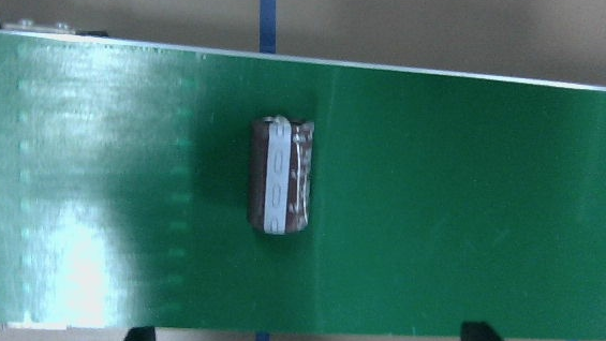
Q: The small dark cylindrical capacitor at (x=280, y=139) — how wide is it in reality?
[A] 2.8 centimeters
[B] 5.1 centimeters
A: [A] 2.8 centimeters
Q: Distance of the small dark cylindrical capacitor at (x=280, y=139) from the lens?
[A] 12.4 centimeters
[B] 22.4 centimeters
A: [B] 22.4 centimeters
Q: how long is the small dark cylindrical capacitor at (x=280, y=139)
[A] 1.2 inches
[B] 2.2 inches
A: [B] 2.2 inches
